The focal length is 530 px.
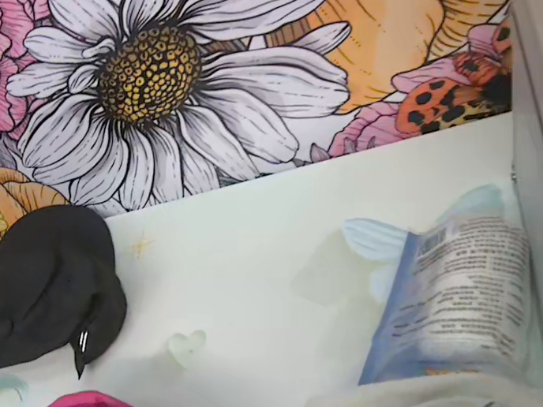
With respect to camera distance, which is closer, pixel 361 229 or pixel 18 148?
pixel 361 229

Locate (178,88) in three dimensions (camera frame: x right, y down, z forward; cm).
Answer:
(-8.6, -9.6, 48.8)

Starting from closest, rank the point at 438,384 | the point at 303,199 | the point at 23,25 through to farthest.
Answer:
the point at 438,384
the point at 23,25
the point at 303,199

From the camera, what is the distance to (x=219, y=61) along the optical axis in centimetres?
47.6

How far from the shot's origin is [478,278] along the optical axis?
372mm

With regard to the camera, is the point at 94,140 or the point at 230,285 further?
the point at 94,140

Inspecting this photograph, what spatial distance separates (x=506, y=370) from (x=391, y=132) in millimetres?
250

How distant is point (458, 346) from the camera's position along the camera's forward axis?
34.5 centimetres

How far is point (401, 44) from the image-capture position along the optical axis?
0.486 meters

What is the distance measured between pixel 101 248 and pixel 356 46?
26.6 centimetres

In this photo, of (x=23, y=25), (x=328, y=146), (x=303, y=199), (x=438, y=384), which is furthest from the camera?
(x=328, y=146)

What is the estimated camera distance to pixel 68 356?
458mm

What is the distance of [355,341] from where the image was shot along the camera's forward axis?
0.402 m

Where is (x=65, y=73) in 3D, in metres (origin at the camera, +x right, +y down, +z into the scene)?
(-0.185, -0.111, 0.462)

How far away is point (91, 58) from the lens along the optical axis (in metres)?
0.456

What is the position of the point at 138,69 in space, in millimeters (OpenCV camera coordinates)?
(-118, -110, 468)

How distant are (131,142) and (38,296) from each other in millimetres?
173

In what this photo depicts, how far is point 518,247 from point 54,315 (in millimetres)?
329

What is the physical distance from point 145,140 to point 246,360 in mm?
225

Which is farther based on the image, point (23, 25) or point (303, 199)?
point (303, 199)

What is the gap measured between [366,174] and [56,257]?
0.904 ft

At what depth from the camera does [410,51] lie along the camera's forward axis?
49.1 cm

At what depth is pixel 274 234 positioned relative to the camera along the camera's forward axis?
0.490m
